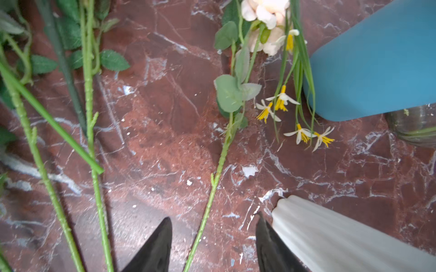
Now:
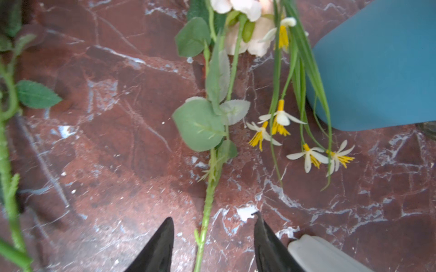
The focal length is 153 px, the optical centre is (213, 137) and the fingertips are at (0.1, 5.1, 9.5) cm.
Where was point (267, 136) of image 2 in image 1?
[271, 113]
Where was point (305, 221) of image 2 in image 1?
[293, 185]
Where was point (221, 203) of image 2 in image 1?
[231, 160]
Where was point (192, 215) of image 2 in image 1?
[209, 166]
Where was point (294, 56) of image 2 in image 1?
[295, 57]
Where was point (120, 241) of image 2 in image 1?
[156, 175]
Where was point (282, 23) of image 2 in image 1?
[290, 32]
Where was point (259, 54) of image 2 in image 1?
[271, 53]
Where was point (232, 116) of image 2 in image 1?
[247, 94]
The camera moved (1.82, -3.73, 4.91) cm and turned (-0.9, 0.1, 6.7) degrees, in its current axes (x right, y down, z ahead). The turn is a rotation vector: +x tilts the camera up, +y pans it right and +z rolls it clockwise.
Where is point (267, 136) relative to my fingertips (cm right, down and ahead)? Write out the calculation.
In image 1: (271, 113)
Lens distortion: small
Corrected for the turn = (271, 113) rotated by (0.9, -0.1, -6.7) degrees = (268, 104)
Parallax in y = 104 - 136 = -32 px
Pixels from centre = 104 - 137 = -33 px
Depth = (focal length * move down - pixels from centre * move ahead) / parallax = (153 * (-3.73) - (-33) * 4.91) / (-32) = (-570.69 - (-162.03)) / (-32) = -408.66 / (-32) = 12.8 cm
Right of the camera = (x - centre x) * depth / focal length = (267 - 213) * 12.8 / 153 = 4.5 cm
Down from the camera = (y - centre y) * depth / focal length = (136 - 137) * 12.8 / 153 = -0.1 cm
Offset = (right, down, depth) - fingertips = (4.5, -0.1, 12.8) - (0.1, 5.1, 9.5) = (4.4, -5.2, 3.3) cm
Is that point where the fingertips would close? no
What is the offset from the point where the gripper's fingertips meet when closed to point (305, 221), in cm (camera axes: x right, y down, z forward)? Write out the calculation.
In image 1: (293, 185)
Lens distortion: small
Corrected for the turn = (293, 185) rotated by (0.9, -0.1, -6.7) degrees = (297, 173)
Parallax in y = 173 - 221 = -48 px
Pixels from centre = 173 - 137 = 36 px
Depth = (focal length * move down - pixels from centre * move ahead) / parallax = (153 * (-3.73) - 36 * 4.91) / (-48) = (-570.69 - 176.76) / (-48) = -747.45 / (-48) = 15.6 cm
Right of the camera: about 9.4 cm
Down from the camera: about 8.0 cm
Offset = (right, down, depth) - fingertips = (9.4, 8.0, 15.6) - (0.1, 5.1, 9.5) = (9.3, 2.9, 6.1) cm
Is that point where the fingertips would close? no
